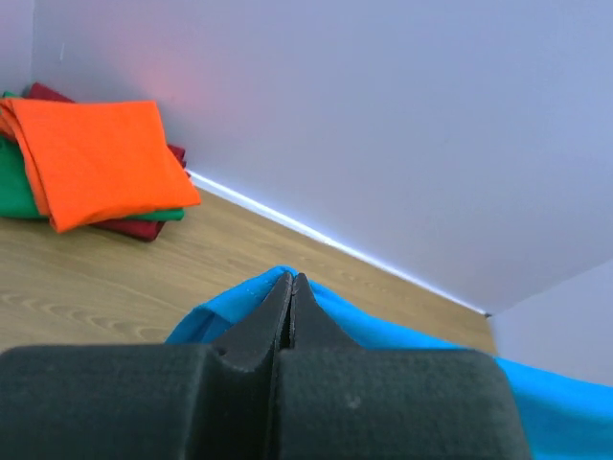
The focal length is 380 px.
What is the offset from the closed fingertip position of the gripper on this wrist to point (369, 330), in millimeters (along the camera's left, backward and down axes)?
(-34, -21, 25)

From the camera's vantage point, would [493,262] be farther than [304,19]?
Yes

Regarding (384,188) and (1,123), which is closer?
(1,123)

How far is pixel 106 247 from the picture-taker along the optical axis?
0.560m

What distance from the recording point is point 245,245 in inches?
27.95

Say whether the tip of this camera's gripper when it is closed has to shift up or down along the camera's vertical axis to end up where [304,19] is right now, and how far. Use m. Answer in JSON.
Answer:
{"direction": "up", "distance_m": 0.326}

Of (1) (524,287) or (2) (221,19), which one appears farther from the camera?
(1) (524,287)

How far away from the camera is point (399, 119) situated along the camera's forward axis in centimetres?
63.9

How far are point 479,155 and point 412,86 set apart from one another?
19.3 centimetres

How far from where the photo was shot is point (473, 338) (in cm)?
94.6

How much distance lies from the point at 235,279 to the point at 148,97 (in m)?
0.347

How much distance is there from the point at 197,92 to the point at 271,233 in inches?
11.66

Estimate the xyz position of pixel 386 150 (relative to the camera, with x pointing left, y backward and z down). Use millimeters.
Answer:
(-142, -686, -153)

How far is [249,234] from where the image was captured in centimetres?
73.2

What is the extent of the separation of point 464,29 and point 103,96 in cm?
58.9

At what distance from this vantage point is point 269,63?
58.4cm

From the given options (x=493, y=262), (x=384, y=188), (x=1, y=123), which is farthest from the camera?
(x=493, y=262)

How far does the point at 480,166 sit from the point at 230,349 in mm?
723

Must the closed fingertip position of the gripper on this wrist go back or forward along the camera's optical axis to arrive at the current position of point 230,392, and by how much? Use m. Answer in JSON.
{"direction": "back", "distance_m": 0.104}

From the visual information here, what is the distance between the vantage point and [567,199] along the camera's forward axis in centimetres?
74.2

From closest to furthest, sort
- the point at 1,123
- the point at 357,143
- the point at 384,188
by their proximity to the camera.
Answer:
the point at 1,123
the point at 357,143
the point at 384,188

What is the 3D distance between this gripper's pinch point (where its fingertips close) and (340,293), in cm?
64.0

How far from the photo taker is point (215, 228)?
2.275 feet

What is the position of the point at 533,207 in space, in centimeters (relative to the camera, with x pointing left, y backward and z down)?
(-45.9, -76.3, -5.6)

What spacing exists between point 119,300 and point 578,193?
84.1cm

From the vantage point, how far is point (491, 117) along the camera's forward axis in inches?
24.61

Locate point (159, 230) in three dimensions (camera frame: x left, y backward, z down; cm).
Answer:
(24.5, -61.3, -0.7)
